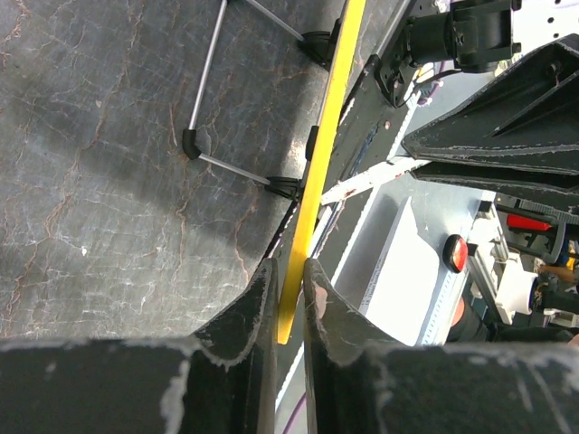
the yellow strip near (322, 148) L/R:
right
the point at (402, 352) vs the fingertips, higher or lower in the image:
lower
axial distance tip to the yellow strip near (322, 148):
3.0 centimeters
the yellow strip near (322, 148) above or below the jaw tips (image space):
above
